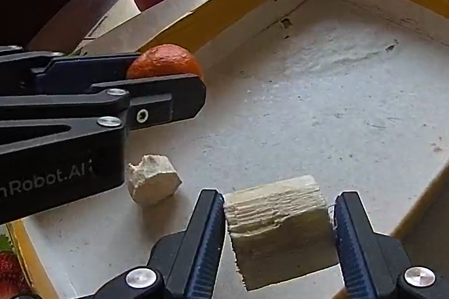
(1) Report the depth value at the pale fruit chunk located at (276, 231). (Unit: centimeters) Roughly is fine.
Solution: 11 cm
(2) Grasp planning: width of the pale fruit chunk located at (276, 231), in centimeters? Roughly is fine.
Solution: 3 cm
